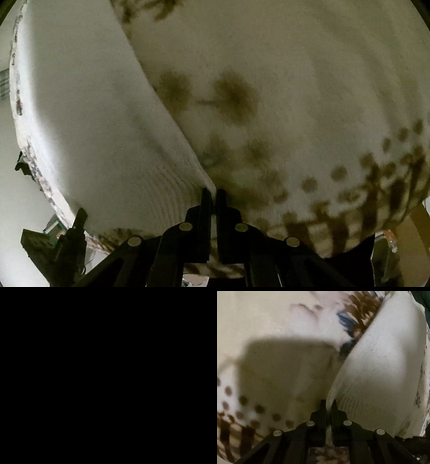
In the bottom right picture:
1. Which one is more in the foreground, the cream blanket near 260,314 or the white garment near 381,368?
The cream blanket
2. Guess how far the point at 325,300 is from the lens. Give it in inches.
Around 4.6 in
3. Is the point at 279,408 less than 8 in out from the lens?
Yes
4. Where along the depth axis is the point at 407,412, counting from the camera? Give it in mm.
Around 209 mm
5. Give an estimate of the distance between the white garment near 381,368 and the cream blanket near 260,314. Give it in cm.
Around 19.5 cm
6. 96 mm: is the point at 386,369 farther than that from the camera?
Yes
